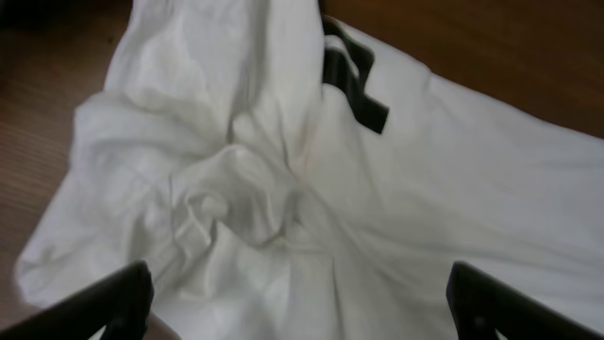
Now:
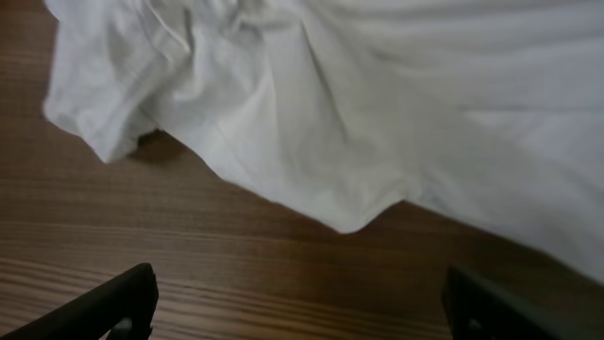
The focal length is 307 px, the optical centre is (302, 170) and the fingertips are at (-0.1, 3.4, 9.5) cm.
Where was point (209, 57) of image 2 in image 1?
[229, 257]
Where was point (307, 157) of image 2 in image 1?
out of view
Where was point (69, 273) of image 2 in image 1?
out of view
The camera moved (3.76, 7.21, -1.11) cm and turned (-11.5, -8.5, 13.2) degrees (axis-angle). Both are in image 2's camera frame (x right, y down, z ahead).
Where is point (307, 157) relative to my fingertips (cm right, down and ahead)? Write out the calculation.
In image 1: out of view, so can't triangulate
Depth ~ 19.2 cm
Right of the camera = (x - centre x) * depth / focal length = (307 - 302) * 19.2 / 307 = 0.3 cm
Down from the camera = (y - centre y) * depth / focal length = (157 - 170) * 19.2 / 307 = -0.8 cm
From the fingertips = (right, down, depth) - fingertips = (0.3, -0.8, 19.2) - (-0.1, 3.4, 9.5) = (0.4, -4.2, 9.7) cm
Would the fingertips close on that exact spot? no
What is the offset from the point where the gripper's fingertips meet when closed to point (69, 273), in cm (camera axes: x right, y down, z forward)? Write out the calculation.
In image 1: out of view, so can't triangulate
Depth ~ 20.1 cm
Right of the camera ~ -15.5 cm
Down from the camera ~ 6.8 cm
From the fingertips = (right, down, depth) - fingertips = (-15.5, 6.8, 20.1) - (-0.1, 3.4, 9.5) = (-15.4, 3.4, 10.6) cm
Would the fingertips close on that exact spot? no
